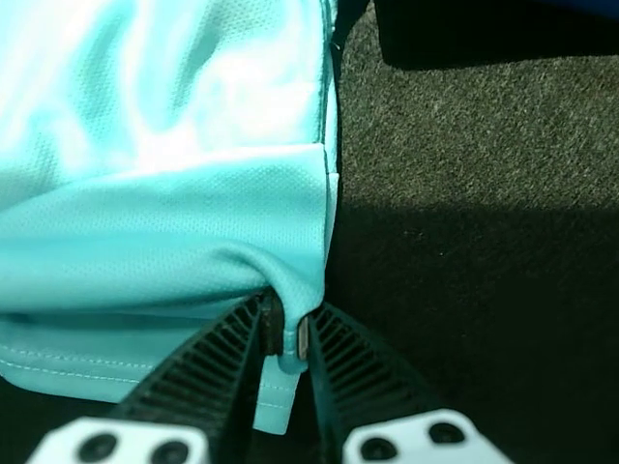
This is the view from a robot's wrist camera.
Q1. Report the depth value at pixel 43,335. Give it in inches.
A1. 6.1 inches.

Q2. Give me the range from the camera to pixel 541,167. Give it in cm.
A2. 16.4 centimeters.

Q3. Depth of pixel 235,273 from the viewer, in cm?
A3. 13.8 centimeters.

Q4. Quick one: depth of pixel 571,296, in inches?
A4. 6.8 inches.

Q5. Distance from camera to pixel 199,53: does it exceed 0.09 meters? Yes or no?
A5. Yes.

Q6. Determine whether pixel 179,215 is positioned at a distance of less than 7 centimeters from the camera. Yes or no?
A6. No.

